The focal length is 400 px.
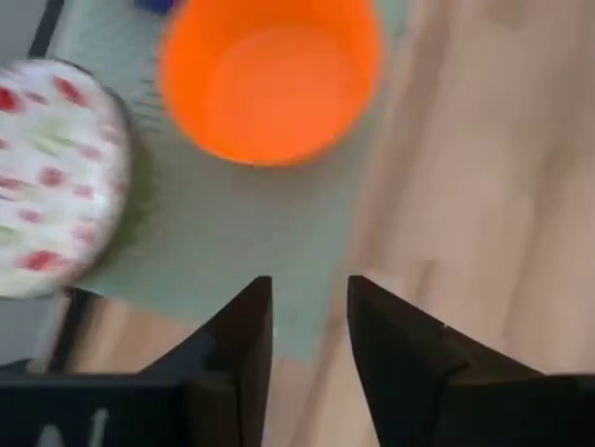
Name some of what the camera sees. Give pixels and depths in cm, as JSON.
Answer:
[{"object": "speckled bowl", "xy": [24, 180], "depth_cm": 21.9}, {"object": "orange bowl", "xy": [272, 75], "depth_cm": 24.9}]

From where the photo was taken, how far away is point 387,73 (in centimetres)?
40.3

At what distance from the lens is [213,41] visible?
0.244 metres

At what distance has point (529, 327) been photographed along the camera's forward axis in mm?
357

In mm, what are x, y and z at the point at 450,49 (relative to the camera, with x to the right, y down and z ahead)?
(149, -170, 400)

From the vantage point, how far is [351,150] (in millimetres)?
394

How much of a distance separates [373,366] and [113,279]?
371 mm

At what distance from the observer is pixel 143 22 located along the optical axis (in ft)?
1.423

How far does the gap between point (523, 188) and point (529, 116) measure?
2.72 inches

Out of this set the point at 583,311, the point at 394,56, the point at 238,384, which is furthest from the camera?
the point at 394,56

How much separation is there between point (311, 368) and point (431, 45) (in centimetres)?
33.2

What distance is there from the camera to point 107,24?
1.438 ft

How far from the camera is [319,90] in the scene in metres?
0.245

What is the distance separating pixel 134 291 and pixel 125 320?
0.100 feet

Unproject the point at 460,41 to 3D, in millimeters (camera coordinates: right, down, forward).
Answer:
(158, -177, 400)

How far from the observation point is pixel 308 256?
38.3cm

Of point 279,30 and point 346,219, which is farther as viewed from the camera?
point 346,219
